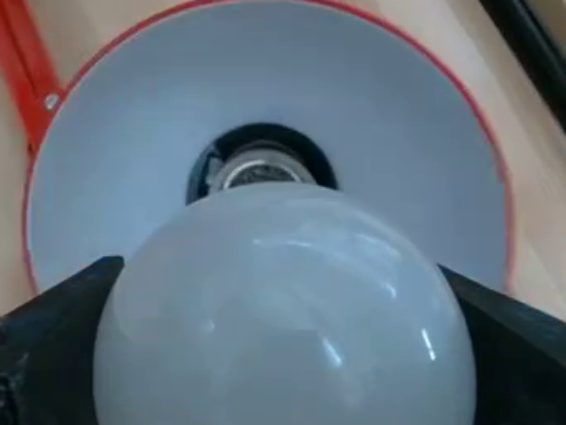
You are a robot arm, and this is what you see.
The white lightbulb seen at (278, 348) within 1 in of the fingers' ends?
no
